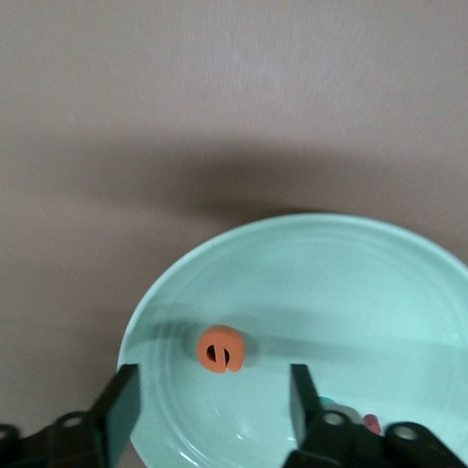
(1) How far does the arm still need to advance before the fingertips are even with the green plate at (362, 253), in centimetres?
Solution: 2 centimetres ahead.
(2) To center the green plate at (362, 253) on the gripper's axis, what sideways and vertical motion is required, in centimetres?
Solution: The offset is 7 centimetres right and 5 centimetres up.
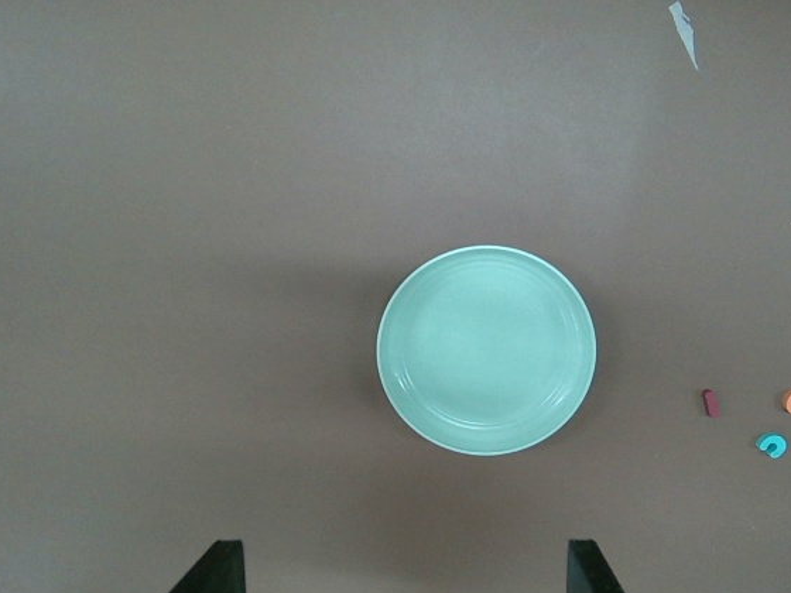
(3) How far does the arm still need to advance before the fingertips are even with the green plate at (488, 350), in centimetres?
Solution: 35 centimetres ahead.
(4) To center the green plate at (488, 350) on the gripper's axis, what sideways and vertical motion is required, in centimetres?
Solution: The offset is 5 centimetres right and 3 centimetres up.
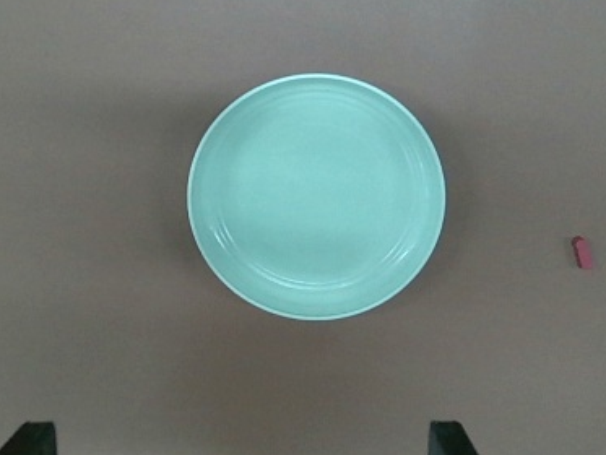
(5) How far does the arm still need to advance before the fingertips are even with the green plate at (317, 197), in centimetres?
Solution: 34 centimetres ahead.
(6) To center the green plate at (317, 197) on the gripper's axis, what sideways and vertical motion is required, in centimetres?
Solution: The offset is 4 centimetres right and 3 centimetres up.
